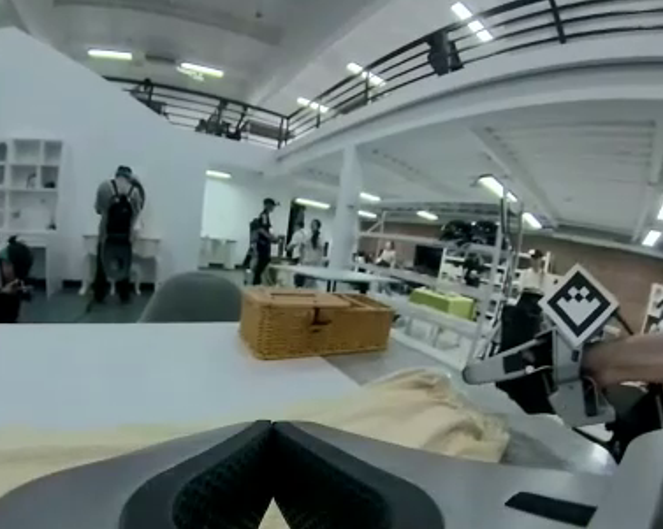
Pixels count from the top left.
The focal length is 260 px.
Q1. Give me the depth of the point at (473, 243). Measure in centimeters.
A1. 239.2 cm

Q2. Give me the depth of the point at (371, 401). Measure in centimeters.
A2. 31.4 cm

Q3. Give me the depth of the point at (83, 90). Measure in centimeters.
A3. 216.0 cm

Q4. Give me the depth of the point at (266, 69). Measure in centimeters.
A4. 653.6 cm

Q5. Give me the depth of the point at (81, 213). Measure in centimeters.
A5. 238.8 cm

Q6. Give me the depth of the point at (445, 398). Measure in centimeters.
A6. 35.4 cm

